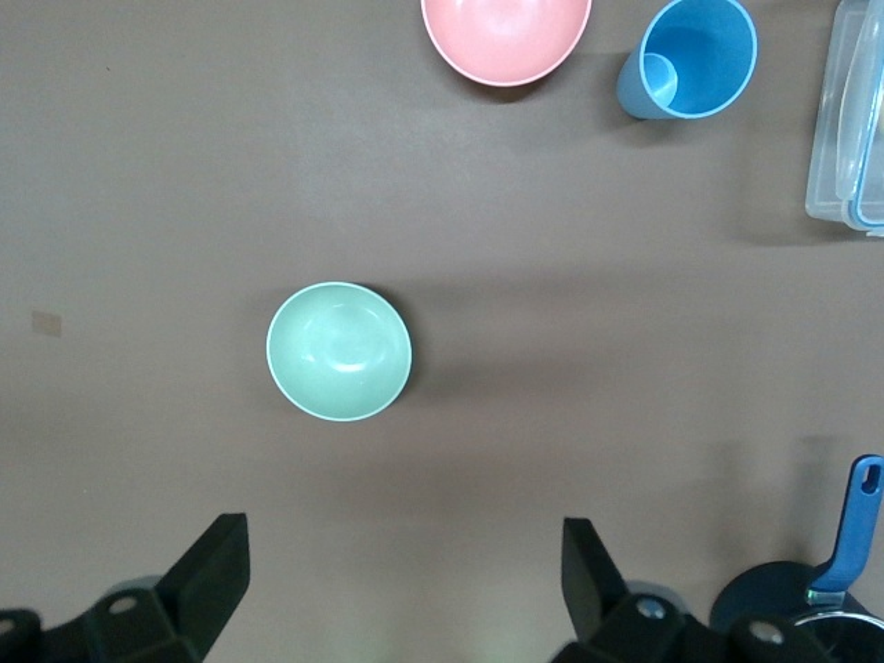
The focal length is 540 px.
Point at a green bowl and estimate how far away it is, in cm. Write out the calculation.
Position in the image: (339, 346)
Edges: (267, 351), (410, 351)
Apparent span = 410 - 267 = 143 px
Real span ≈ 13.4 cm
Distance from the camera = focal length × real span / apparent span = 540 × 13.4 / 143 = 50.6 cm
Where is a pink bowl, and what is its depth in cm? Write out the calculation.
Position in the image: (502, 42)
Edges: (434, 43), (576, 43)
Apparent span = 576 - 434 = 142 px
Real span ≈ 11.7 cm
Distance from the camera = focal length × real span / apparent span = 540 × 11.7 / 142 = 44.5 cm
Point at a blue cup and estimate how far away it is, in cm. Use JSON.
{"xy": [688, 68], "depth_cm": 45.9}
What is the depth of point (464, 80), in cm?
48.9
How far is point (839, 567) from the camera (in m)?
0.516
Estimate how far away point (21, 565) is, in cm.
62.2
